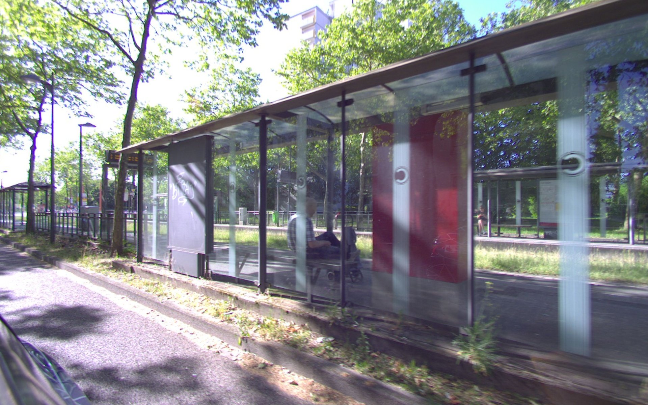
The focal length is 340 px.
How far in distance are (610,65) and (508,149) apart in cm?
3455

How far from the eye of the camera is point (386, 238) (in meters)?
3.43

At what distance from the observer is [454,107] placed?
2980 mm

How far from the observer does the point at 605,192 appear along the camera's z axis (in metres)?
2.23

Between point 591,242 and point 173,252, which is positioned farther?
point 173,252

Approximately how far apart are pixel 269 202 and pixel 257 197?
6.4 inches

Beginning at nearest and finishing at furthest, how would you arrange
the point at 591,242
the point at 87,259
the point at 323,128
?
the point at 591,242 < the point at 323,128 < the point at 87,259

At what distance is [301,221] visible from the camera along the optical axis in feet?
13.3

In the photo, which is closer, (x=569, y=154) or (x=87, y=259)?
(x=569, y=154)

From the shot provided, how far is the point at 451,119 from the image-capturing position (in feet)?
9.80

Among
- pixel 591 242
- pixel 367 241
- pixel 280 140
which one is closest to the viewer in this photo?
pixel 591 242

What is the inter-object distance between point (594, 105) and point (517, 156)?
4341 centimetres

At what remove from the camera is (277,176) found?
1862cm

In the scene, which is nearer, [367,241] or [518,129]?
[367,241]

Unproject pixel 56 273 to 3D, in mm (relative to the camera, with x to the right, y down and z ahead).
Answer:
(-6046, 1619, 7762)

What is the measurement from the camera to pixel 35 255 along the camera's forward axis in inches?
401

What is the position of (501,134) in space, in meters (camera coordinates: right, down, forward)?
(14.12, -5.03, 26.09)

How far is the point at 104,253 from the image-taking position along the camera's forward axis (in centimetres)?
924

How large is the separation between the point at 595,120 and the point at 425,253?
743cm

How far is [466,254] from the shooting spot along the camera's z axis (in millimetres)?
9047

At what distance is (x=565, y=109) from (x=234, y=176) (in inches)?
151

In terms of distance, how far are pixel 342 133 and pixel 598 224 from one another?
2194 mm

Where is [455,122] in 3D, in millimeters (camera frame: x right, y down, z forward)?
(1219, -688, 3002)
